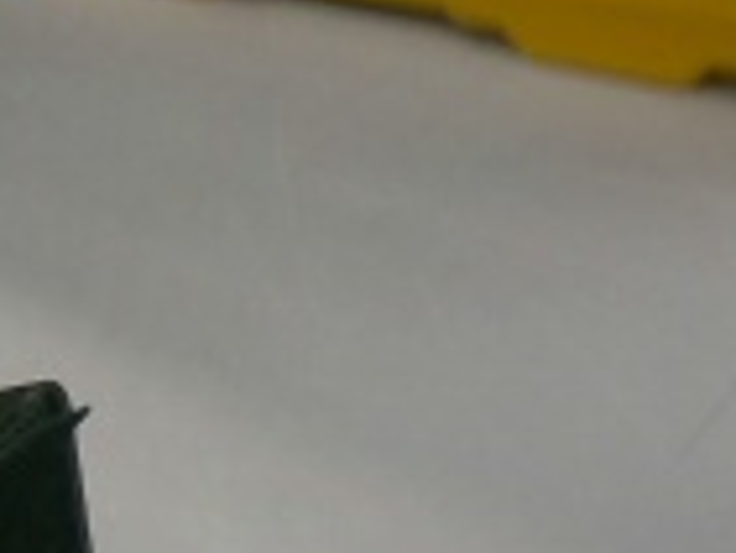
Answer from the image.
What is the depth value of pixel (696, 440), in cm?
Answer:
18
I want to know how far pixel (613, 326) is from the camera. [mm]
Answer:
214
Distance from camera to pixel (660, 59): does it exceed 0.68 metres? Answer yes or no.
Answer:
no
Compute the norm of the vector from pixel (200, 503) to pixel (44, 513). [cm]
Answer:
12
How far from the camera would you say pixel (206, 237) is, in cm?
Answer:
27
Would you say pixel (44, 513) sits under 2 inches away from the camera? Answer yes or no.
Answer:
no
